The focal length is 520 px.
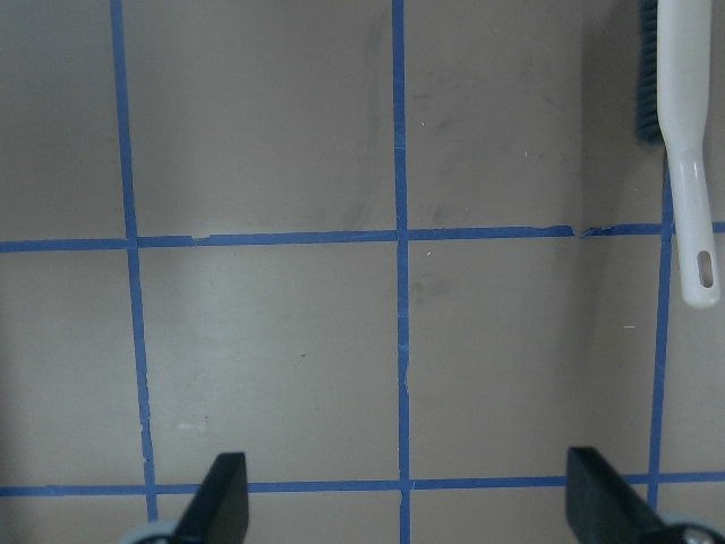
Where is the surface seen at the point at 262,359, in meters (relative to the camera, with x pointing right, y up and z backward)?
(-0.100, -0.085, -0.489)

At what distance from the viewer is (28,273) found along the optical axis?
48.0 cm

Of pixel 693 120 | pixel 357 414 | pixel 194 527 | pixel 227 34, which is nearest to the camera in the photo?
pixel 194 527

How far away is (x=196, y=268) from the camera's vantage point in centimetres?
47.8

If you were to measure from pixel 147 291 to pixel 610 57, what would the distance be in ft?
1.514

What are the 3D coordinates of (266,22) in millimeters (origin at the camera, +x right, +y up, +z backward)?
(-88, 212, -451)

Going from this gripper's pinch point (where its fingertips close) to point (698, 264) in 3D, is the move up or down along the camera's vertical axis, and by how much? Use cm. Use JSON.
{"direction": "up", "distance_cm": 6.3}

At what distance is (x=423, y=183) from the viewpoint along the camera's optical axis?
1.534 feet

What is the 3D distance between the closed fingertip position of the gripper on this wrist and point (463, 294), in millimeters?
331

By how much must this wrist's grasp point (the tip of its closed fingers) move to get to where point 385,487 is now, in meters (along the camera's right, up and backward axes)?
(0.005, -0.151, -0.344)

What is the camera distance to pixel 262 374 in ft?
1.611

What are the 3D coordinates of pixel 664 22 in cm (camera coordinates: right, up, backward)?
(22.9, 19.1, -40.4)

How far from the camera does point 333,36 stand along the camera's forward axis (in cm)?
45.2

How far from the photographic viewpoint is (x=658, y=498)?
0.504 metres

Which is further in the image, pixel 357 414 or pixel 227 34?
pixel 357 414

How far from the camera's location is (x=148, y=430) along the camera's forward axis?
19.63 inches

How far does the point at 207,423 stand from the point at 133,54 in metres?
0.340

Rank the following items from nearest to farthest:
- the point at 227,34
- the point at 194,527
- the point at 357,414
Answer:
the point at 194,527 → the point at 227,34 → the point at 357,414

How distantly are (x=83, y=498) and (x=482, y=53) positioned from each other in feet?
1.834

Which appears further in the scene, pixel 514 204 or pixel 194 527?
pixel 514 204

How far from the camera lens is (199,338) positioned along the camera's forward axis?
0.487 metres

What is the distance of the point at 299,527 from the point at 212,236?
29.3 cm

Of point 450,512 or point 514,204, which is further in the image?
point 450,512

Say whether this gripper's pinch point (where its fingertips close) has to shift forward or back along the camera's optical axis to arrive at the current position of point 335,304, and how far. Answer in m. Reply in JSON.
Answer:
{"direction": "forward", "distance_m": 0.322}

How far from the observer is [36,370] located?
492 mm

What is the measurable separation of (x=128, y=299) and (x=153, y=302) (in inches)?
0.91

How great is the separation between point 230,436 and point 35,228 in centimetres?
26.2
